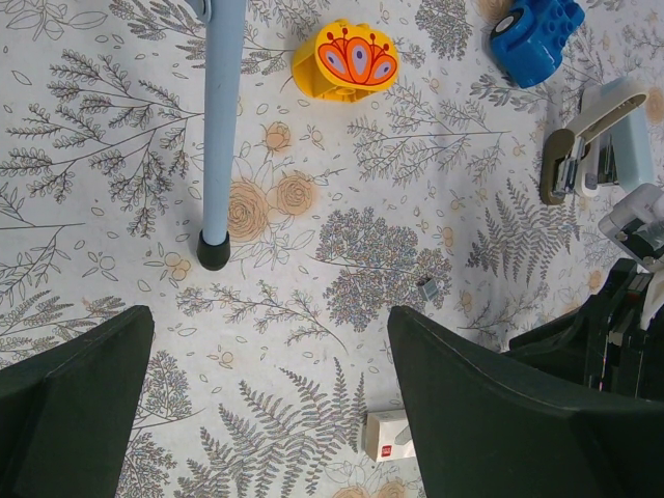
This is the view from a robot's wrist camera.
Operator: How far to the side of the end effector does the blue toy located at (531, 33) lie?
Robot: 19.7 cm right
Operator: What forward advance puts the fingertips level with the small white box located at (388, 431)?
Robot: 2.8 cm
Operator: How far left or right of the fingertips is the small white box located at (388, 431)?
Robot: 8.2 cm right
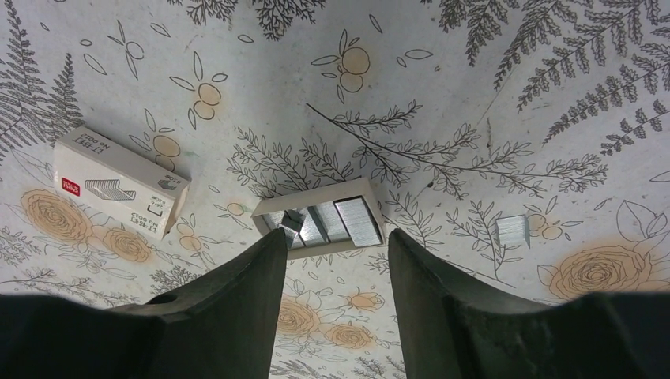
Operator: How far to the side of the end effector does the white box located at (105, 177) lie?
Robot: 10.2 cm left
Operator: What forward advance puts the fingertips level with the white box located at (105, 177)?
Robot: 2.0 cm
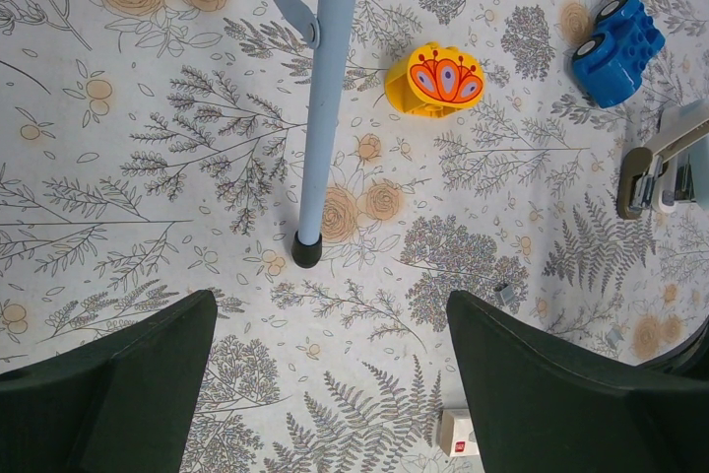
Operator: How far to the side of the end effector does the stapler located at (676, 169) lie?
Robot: 32.0 cm right
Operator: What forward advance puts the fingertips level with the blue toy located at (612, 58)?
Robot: 25.7 cm
